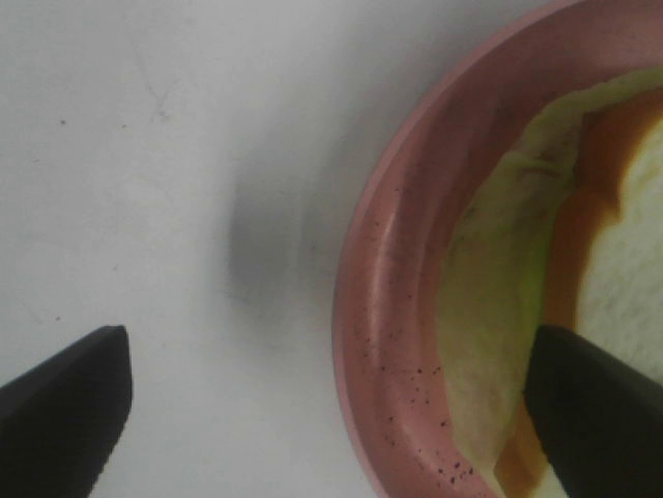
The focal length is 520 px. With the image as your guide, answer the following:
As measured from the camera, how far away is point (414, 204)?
17.4 centimetres

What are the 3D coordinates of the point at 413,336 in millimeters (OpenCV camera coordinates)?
(29, 37, 181)

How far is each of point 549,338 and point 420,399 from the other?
0.271 feet

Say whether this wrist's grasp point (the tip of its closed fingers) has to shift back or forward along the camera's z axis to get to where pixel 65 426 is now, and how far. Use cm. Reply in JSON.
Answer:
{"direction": "back", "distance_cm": 2.8}

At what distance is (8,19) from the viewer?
0.168m

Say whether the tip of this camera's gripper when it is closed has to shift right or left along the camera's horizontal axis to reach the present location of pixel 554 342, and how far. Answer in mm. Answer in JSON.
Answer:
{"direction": "right", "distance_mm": 47}

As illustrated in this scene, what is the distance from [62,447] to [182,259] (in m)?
0.098

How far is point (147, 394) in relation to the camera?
191 mm

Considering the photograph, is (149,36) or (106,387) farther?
(149,36)

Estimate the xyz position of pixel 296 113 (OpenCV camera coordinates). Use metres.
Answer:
(-0.012, -0.040, 0.181)

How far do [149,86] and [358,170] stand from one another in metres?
0.077

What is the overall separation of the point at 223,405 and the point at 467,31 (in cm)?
16.1

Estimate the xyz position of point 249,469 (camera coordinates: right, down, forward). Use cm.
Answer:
(-3.1, 9.2, 19.9)

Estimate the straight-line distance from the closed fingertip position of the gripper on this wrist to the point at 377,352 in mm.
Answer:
63

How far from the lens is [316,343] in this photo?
194 millimetres

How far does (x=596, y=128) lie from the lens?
0.154m

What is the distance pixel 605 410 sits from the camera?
0.093 meters

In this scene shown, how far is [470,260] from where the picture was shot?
0.173 metres

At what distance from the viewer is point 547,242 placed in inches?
6.17

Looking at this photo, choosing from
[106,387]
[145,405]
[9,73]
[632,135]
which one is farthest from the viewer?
[145,405]

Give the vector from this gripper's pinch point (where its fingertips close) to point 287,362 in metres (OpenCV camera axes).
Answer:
(-0.017, 0.019, 0.074)

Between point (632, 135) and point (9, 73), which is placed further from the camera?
point (9, 73)

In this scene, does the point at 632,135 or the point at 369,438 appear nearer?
the point at 632,135

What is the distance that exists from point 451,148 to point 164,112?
0.098 meters

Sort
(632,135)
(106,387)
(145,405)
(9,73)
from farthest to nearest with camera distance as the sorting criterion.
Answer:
(145,405) > (9,73) > (632,135) > (106,387)

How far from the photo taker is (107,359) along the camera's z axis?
0.347 feet

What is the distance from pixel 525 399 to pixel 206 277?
113mm
